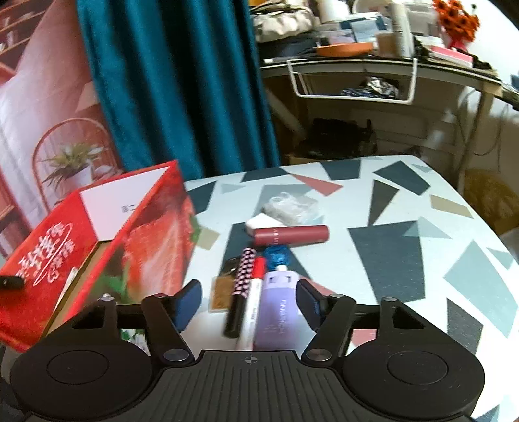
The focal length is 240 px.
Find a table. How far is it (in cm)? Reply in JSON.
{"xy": [405, 247], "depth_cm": 27.9}
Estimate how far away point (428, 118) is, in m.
0.767
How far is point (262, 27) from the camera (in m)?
0.545
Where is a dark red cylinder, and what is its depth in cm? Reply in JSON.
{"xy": [290, 235], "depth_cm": 31.0}
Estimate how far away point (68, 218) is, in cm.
34.4
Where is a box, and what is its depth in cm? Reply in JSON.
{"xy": [97, 247], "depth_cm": 41.2}
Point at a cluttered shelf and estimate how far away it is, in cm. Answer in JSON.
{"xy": [373, 49], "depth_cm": 43.8}
